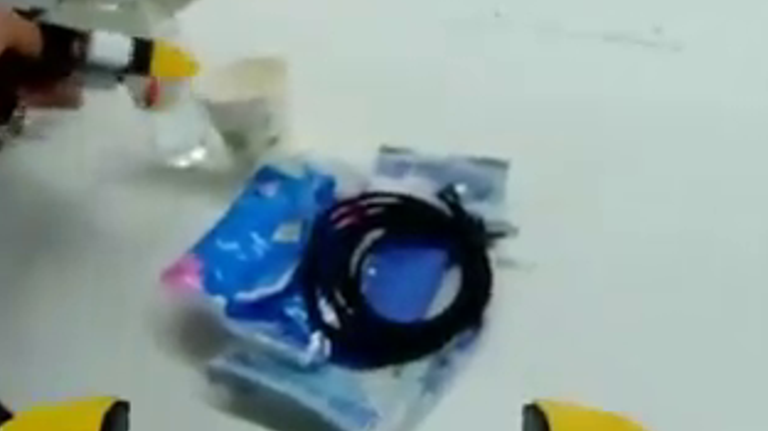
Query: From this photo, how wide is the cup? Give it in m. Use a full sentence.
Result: Edge to edge, the cup spans 0.058 m.
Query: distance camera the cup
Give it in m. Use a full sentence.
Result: The picture puts the cup at a depth of 0.370 m.
